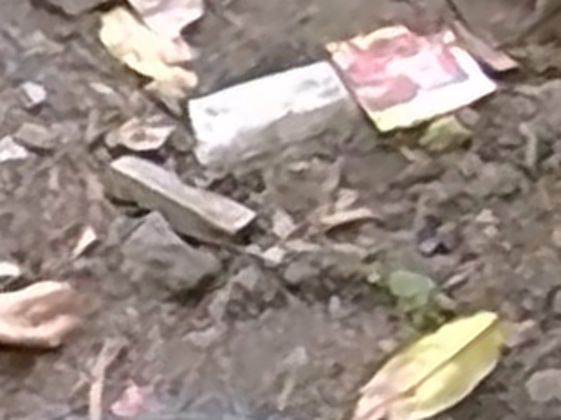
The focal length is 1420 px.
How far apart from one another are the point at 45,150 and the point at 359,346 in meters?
0.261

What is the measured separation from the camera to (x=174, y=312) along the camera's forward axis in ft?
2.844

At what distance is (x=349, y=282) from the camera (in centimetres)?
86.8

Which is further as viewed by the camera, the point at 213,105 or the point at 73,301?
the point at 213,105

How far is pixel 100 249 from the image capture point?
2.960ft

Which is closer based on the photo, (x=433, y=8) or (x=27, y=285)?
(x=27, y=285)

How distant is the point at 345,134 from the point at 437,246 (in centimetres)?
10.6

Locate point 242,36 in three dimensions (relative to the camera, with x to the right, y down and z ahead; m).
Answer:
(-0.028, -0.126, 1.030)

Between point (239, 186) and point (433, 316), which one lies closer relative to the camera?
point (433, 316)

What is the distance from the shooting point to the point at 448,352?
2.687 ft

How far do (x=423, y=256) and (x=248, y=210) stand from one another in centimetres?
11.7

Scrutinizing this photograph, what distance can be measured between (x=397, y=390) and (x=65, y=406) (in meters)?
0.191

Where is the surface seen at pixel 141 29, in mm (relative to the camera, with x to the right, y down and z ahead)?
(-100, -130, 1025)

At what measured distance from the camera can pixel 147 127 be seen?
958 millimetres

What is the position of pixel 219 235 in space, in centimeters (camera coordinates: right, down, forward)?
(-3.8, 1.6, 89.3)

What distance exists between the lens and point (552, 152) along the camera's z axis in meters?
0.904

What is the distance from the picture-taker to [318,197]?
91.4cm

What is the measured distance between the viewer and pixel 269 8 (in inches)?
41.27

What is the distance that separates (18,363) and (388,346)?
21.8 cm

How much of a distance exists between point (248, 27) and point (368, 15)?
0.293 feet

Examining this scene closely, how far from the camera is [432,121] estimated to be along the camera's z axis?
933 millimetres
